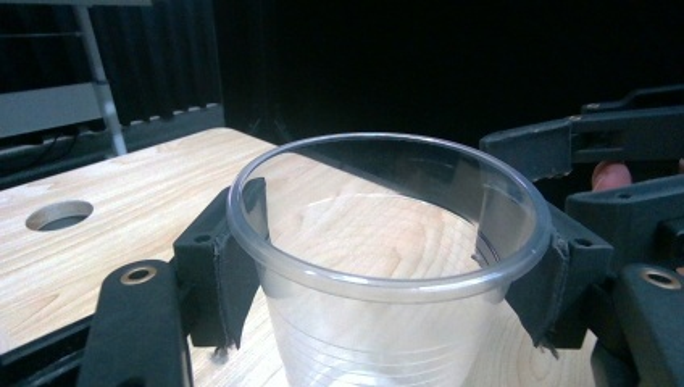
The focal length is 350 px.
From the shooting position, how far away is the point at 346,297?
6.0cm

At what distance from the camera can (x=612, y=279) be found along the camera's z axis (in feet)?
0.23

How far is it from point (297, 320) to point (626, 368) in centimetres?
6.1

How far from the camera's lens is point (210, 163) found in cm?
42.6

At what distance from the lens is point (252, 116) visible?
1.45 metres

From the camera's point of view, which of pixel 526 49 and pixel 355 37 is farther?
pixel 355 37

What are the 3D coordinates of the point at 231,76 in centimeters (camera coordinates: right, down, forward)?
(-43.3, -46.1, 136.9)

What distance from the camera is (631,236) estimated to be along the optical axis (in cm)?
8.7

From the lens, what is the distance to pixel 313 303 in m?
0.07

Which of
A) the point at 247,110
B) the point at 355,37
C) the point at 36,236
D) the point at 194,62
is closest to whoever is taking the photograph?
the point at 36,236

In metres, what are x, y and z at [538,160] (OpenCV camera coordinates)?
(0.086, -0.015, 0.154)

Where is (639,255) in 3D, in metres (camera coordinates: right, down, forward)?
(0.077, 0.016, 0.090)

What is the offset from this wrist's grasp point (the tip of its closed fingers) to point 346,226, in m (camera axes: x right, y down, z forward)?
(-0.008, 0.005, 0.024)

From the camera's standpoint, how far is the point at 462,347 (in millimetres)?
73

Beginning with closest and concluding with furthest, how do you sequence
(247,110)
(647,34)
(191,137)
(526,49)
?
(191,137) < (647,34) < (526,49) < (247,110)

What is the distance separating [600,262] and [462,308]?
0.100 feet

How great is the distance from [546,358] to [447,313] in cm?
21.3

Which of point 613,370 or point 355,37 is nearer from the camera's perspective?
point 613,370

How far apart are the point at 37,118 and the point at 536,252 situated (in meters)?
1.78

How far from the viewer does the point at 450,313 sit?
6.4 centimetres

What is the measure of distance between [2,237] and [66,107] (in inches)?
56.30

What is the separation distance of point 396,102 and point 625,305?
3.240 ft

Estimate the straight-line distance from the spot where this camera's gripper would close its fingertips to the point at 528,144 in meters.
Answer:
0.09

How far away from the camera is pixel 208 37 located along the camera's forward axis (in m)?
2.23

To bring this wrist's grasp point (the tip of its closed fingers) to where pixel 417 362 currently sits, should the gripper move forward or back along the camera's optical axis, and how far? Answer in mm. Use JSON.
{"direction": "back", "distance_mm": 43}

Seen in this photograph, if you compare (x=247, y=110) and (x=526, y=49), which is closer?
(x=526, y=49)

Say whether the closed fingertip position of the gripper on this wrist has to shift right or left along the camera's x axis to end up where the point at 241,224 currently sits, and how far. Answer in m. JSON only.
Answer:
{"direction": "left", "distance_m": 0.030}
